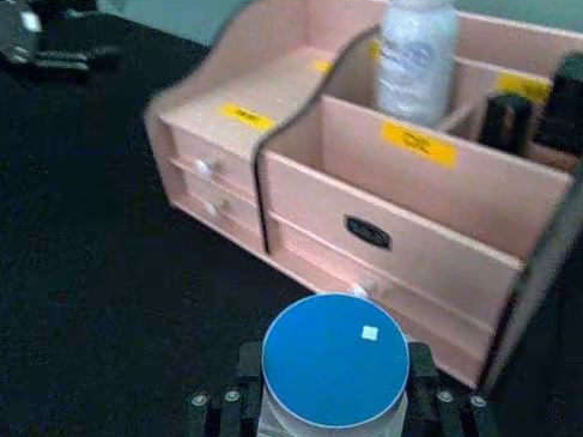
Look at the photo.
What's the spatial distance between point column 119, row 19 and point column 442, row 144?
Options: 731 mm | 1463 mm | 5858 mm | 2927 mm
731 mm
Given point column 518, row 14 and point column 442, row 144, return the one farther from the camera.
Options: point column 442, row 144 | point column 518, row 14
point column 518, row 14
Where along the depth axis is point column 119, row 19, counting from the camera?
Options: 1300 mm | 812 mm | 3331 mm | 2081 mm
812 mm
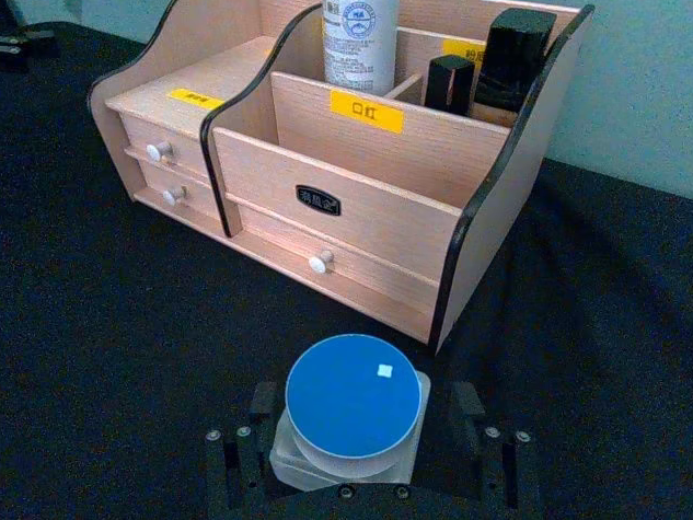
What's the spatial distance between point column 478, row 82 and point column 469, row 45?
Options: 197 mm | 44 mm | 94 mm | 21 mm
44 mm
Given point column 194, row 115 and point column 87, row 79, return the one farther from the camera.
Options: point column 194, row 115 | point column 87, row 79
point column 87, row 79
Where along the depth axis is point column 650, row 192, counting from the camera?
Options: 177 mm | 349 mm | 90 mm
349 mm
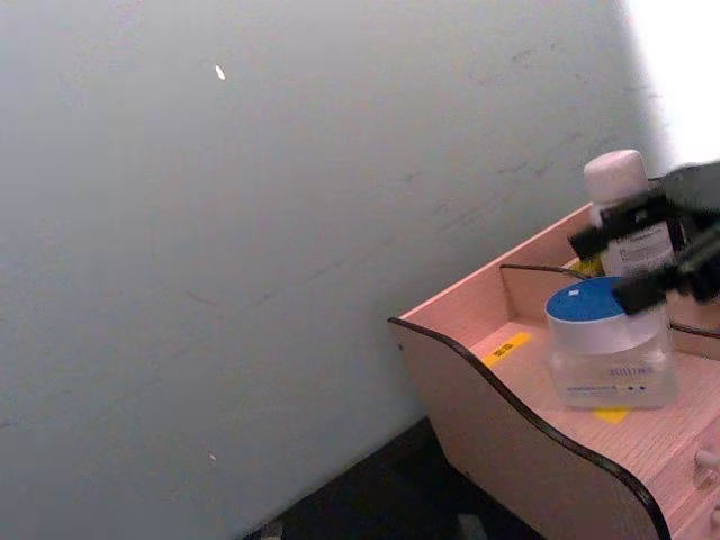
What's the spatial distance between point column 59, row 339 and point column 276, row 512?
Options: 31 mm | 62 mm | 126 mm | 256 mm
256 mm
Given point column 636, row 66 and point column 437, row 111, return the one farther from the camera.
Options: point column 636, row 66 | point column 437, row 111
point column 636, row 66
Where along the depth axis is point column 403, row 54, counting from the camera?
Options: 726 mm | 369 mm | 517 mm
369 mm
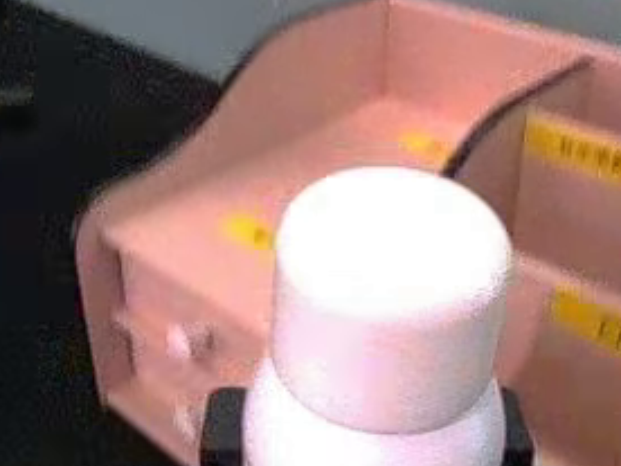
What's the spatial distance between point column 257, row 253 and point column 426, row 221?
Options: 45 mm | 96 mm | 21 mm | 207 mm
207 mm
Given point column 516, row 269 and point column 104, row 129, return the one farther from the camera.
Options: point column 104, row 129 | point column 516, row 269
point column 104, row 129
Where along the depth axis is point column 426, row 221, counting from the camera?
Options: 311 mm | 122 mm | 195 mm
122 mm
